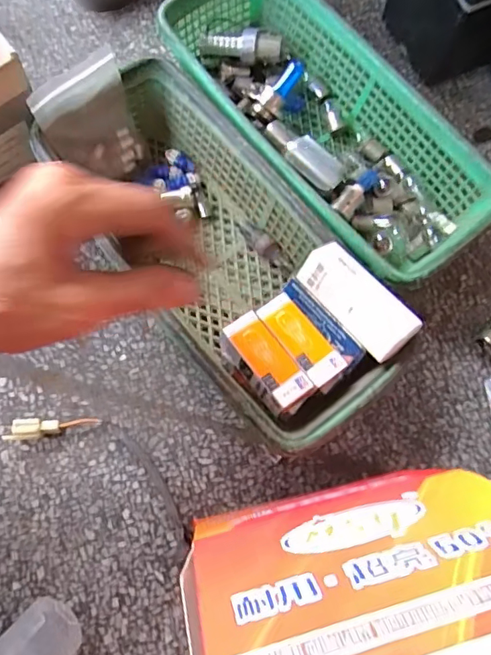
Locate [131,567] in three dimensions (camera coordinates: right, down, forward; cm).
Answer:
(-7.8, 16.3, 33.5)

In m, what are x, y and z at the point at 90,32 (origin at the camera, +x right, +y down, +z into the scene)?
(-0.146, -0.276, 0.457)

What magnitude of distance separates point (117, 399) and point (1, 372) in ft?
0.29

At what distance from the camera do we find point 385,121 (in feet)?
1.41

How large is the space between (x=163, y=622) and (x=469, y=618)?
234 millimetres

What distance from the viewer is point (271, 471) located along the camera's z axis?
36.0 centimetres

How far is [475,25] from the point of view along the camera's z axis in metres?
0.43

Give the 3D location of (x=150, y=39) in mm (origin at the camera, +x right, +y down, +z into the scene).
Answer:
(-90, -272, 465)

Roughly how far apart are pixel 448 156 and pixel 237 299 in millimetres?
199

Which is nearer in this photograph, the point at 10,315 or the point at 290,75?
the point at 10,315

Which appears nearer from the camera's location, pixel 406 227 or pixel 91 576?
pixel 91 576

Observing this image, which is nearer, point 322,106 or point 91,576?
point 91,576

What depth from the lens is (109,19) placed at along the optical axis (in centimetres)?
46.1

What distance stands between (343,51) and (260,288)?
0.21 meters

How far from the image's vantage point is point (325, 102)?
44.4cm

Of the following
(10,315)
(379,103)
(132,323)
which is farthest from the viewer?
(379,103)

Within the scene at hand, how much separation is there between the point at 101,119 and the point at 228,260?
147 mm

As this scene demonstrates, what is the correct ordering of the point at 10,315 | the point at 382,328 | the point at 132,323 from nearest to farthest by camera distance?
the point at 10,315
the point at 382,328
the point at 132,323

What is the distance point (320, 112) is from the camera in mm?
449

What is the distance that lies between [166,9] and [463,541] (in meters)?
0.42

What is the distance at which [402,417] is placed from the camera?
1.254 feet

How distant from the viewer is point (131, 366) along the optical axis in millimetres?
372

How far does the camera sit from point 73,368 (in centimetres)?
36.7
